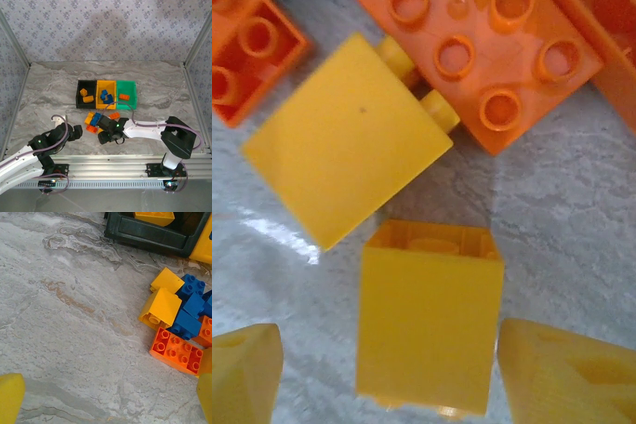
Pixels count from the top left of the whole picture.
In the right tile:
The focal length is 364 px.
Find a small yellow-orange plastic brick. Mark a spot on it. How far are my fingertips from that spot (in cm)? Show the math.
Where the fingertips would meet: at (390, 338), depth ≈ 9.3 cm
Small yellow-orange plastic brick: at (427, 321), depth ≈ 8.2 cm
Forward = object depth − fingertip depth = 8.2 − 9.3 = -1.1 cm
Right of the fingertips ≈ 0.8 cm
Down from the fingertips ≈ -0.8 cm
Distance = √(forward² + right² + down²) = √((-1.1)² + 0.8² + (-0.8)²) = 1.6 cm
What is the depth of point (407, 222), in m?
0.109
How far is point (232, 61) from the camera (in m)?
0.097
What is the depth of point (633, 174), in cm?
9.9
